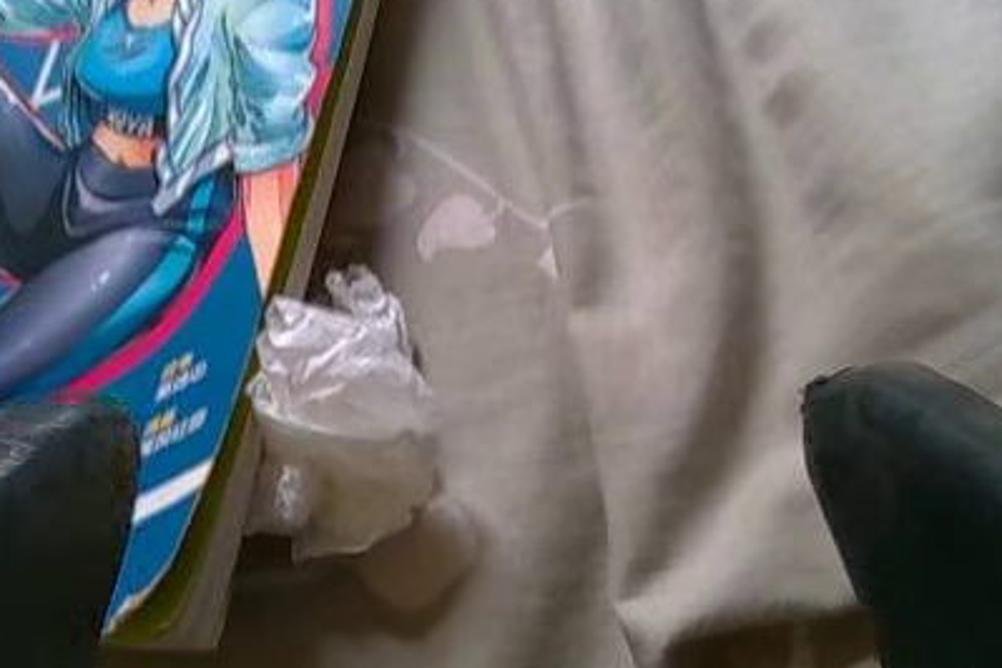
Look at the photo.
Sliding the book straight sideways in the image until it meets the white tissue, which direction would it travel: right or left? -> Right
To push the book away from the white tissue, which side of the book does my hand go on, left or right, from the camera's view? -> Right
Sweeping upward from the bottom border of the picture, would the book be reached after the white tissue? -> Yes
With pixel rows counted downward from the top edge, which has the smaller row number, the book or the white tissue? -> The book
